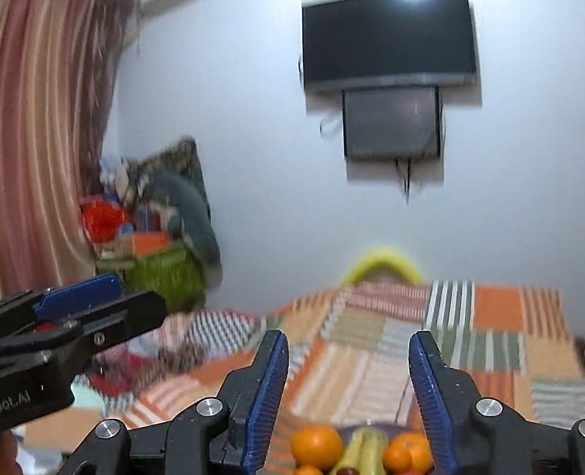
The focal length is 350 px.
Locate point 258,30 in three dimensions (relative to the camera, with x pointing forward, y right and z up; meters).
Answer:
(1.526, -0.202, 1.026)

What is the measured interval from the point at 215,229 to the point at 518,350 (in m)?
1.569

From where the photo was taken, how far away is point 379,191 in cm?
144.6

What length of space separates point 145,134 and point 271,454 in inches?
77.81

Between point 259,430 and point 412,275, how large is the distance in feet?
4.813

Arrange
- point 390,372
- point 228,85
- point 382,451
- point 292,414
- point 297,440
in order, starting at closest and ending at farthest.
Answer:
point 382,451 < point 297,440 < point 292,414 < point 390,372 < point 228,85

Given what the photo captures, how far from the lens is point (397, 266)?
145.8 cm

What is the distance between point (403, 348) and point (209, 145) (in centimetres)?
147.6

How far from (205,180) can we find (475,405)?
184.8cm

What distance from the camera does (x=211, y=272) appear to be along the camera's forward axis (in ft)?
6.286

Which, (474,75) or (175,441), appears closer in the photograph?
(175,441)

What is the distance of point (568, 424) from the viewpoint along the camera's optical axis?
0.348 m

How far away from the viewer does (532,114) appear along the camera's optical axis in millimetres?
1101

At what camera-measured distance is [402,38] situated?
1199 mm

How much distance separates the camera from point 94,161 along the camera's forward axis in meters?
1.875

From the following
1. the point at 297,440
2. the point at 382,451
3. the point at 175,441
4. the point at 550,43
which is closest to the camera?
the point at 175,441

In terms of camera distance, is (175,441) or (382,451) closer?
(175,441)

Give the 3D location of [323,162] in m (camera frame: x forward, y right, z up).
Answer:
(1.527, 0.134, 0.330)

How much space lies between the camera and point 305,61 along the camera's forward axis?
138.8 cm

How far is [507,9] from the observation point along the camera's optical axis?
3.394ft

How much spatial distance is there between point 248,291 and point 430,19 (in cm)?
156.1

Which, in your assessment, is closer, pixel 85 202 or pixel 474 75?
pixel 474 75

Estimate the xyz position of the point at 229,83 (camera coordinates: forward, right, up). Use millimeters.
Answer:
(1643, -337, 778)
